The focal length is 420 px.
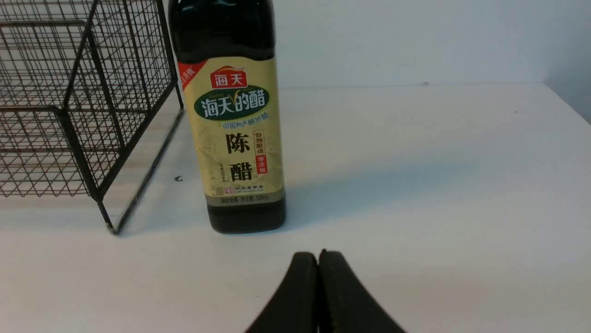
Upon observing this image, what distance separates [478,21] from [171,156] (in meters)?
0.412

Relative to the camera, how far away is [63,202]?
0.387 metres

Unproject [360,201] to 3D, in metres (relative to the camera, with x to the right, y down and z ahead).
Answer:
(0.051, 0.025, 0.380)

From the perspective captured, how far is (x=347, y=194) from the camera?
0.388 meters

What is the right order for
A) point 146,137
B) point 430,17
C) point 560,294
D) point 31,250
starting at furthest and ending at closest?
point 430,17 > point 146,137 > point 31,250 > point 560,294

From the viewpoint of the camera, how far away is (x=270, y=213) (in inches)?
13.33

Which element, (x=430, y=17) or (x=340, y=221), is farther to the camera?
(x=430, y=17)

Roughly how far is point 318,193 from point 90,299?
0.659ft

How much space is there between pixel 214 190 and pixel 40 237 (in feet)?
0.519

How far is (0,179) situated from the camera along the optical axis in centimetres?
41.7

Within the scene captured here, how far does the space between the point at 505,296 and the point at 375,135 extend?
0.230m

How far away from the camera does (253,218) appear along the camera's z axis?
339 millimetres

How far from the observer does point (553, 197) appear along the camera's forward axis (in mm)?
381

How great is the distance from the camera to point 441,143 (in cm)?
45.7

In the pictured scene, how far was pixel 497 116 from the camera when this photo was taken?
19.87 inches

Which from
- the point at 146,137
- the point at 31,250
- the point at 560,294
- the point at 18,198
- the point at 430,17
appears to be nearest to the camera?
the point at 560,294

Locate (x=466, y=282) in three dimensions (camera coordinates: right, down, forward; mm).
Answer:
(117, 78, 304)

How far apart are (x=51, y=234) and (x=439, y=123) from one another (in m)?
0.412

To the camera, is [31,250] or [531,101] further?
[531,101]

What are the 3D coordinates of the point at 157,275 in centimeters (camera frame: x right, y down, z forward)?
(-11.0, 7.6, 31.3)

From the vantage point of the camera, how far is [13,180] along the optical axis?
40.8 centimetres

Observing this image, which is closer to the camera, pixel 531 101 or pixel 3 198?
pixel 3 198

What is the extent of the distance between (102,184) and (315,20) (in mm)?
332
